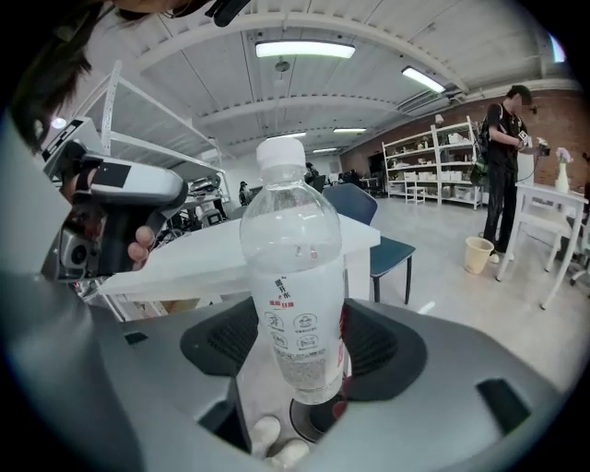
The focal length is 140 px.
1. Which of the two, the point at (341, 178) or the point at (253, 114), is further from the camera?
The point at (341, 178).
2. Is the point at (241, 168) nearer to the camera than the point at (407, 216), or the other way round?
The point at (407, 216).
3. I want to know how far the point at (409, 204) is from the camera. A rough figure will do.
3.2 m.
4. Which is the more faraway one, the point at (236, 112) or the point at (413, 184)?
The point at (413, 184).
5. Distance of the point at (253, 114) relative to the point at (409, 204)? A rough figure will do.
4.6 m.
